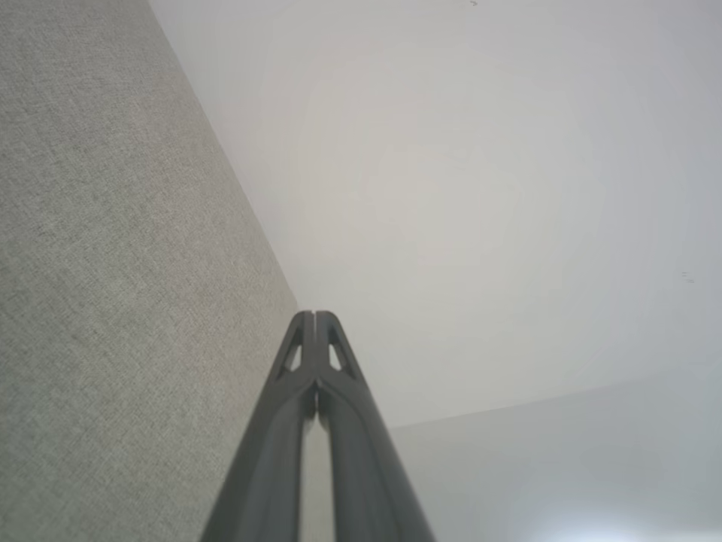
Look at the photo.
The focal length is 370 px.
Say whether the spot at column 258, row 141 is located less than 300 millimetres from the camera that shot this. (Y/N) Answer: N.
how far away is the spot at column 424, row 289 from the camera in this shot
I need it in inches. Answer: 28 inches.
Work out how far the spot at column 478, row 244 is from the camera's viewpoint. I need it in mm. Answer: 658 millimetres.
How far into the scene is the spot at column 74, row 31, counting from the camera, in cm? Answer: 22 centimetres.
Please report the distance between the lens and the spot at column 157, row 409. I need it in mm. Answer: 190 millimetres.
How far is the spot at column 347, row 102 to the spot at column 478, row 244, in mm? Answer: 320 millimetres.
